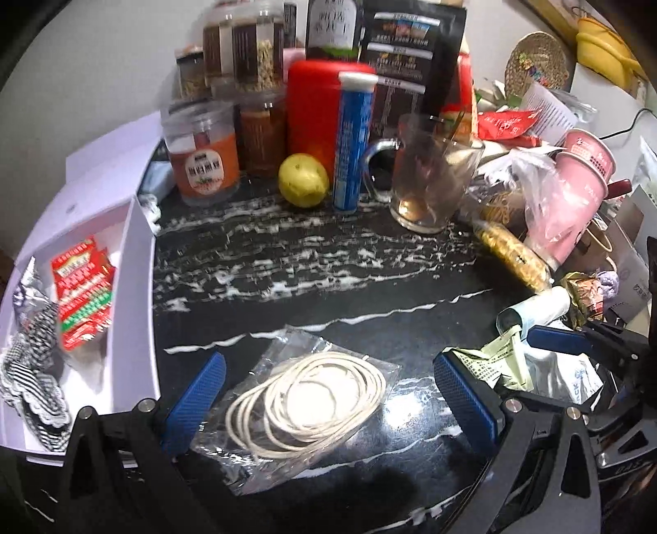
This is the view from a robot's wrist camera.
Ranking the objects by how close they appear to the image's bottom edge, closest first, does the yellow lemon rank above the white cap located at (358, 81)?
yes

Using a camera frame where z increases straight out from the lens, is the z value of the white cap located at (358, 81) smaller than that of the yellow lemon?
yes

